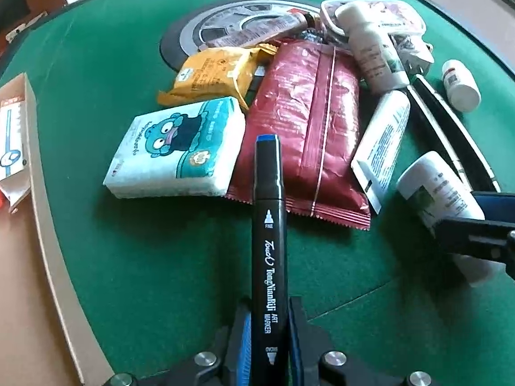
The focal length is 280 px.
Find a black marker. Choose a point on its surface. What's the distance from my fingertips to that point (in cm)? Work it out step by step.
Where the fingertips would meet: at (270, 305), depth: about 13.1 cm
Black marker: at (269, 310), depth: about 10.9 cm
Forward = object depth - fingertip depth = 10.9 - 13.1 = -2.2 cm
Right of the fingertips: about 0.0 cm
Down from the fingertips: about -0.3 cm
Straight-line distance = sqrt(forward^2 + right^2 + down^2) = sqrt((-2.2)^2 + 0.0^2 + (-0.3)^2) = 2.2 cm
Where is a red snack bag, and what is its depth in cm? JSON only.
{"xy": [306, 99], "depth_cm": 16.0}
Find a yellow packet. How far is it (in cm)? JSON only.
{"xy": [212, 73], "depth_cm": 15.8}
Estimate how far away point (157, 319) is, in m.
0.131
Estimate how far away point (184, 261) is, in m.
0.143
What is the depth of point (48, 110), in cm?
18.7
